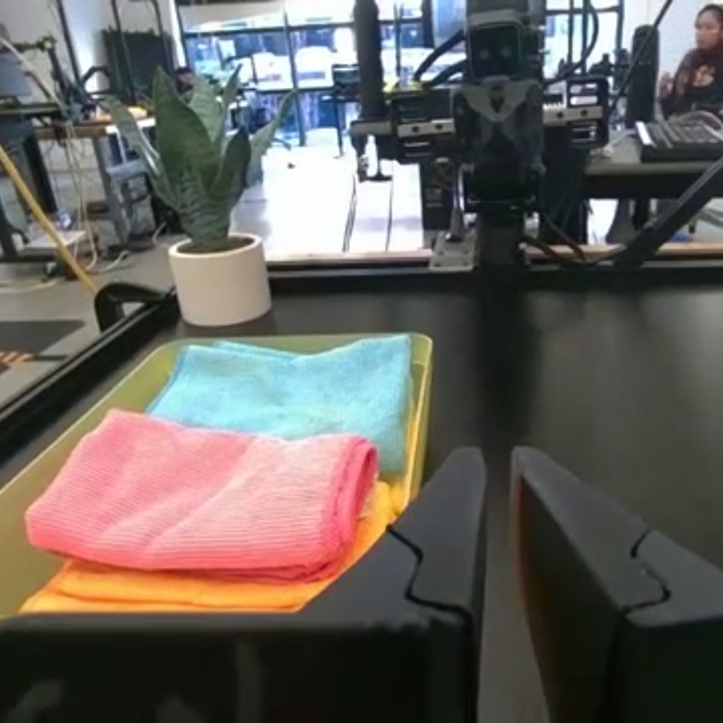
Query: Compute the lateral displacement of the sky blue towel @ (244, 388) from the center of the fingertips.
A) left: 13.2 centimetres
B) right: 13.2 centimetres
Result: A) left: 13.2 centimetres
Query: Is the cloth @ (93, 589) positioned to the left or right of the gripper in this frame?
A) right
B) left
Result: B) left
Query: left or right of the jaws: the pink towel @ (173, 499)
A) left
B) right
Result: A) left
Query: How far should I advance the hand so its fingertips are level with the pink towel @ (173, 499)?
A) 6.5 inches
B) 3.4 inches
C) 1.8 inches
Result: A) 6.5 inches
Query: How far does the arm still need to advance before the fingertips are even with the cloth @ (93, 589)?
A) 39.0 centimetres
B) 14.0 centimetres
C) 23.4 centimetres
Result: B) 14.0 centimetres
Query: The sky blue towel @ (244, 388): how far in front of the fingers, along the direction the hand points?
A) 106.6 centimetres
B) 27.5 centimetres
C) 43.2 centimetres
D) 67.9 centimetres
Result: B) 27.5 centimetres
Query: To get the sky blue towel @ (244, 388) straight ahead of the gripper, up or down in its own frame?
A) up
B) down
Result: B) down
